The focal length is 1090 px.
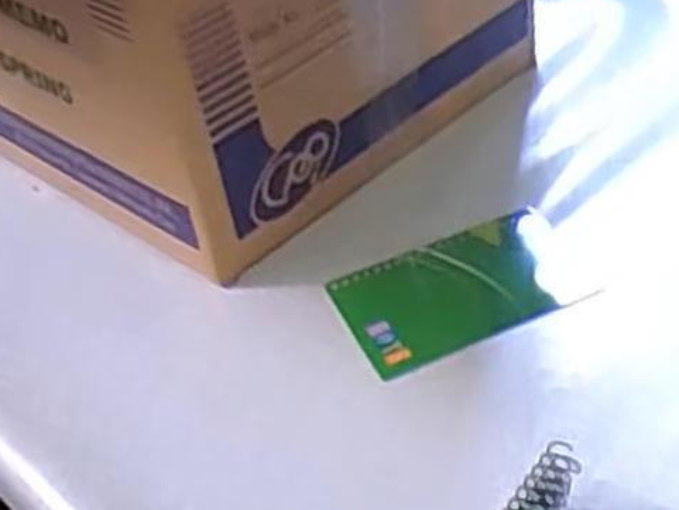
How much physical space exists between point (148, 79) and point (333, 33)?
0.10m

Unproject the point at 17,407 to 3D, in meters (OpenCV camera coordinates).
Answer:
(-0.155, 0.075, 0.552)

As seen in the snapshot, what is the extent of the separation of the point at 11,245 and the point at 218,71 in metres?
0.20

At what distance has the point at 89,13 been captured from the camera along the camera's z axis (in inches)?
21.28

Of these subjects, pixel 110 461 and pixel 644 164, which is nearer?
pixel 110 461

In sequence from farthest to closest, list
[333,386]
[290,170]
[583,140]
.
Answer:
[583,140]
[290,170]
[333,386]

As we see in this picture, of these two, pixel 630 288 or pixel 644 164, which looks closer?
pixel 630 288

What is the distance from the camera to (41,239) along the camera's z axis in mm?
663

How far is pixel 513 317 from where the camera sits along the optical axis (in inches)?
21.80

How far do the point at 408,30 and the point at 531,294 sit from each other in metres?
0.17

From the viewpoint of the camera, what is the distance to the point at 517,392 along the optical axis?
1.689ft

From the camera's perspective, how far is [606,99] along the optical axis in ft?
2.26

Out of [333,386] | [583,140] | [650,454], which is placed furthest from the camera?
[583,140]

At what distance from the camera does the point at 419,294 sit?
571mm

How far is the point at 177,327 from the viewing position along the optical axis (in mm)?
580

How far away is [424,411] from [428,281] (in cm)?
8.3

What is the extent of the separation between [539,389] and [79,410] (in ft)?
0.73

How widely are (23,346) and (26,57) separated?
0.513ft

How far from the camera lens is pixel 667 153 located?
2.074ft

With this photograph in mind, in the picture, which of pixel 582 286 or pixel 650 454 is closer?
pixel 650 454

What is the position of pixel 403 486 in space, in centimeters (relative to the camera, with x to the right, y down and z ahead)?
(2.9, 10.4, 49.0)

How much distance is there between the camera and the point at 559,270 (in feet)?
1.87

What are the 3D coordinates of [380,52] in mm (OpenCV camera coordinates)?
(23, -111, 608)
